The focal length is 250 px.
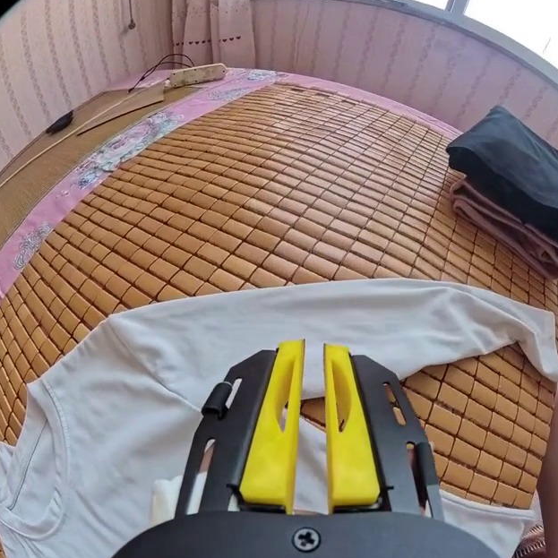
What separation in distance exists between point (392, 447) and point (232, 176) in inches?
17.00

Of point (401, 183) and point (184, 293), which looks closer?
point (184, 293)

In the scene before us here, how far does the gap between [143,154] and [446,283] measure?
611 mm

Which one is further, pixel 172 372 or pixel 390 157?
pixel 390 157

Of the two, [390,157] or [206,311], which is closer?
[206,311]

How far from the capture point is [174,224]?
14.10 inches

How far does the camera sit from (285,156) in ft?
1.453

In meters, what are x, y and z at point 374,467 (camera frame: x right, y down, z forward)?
(0.026, 0.051, 0.053)

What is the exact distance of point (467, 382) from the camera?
218 millimetres

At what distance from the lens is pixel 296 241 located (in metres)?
0.329

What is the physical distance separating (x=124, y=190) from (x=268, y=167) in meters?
0.264

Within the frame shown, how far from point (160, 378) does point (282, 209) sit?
269 millimetres

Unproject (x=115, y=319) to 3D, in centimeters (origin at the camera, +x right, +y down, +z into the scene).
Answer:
(-18.5, 3.5, 25.4)

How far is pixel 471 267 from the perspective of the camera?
31.0 centimetres

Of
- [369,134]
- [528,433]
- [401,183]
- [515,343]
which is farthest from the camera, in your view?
[369,134]

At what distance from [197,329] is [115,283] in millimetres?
150

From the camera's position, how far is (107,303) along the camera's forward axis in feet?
0.958

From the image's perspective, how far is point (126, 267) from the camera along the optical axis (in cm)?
32.0

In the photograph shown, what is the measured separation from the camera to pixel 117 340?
24.9 cm

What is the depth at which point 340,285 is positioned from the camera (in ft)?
0.928

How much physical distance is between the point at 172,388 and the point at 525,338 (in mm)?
454

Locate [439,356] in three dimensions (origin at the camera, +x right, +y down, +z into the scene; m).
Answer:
(0.176, 0.078, 0.231)

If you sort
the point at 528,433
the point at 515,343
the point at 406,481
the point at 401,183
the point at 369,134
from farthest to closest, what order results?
1. the point at 369,134
2. the point at 401,183
3. the point at 515,343
4. the point at 528,433
5. the point at 406,481
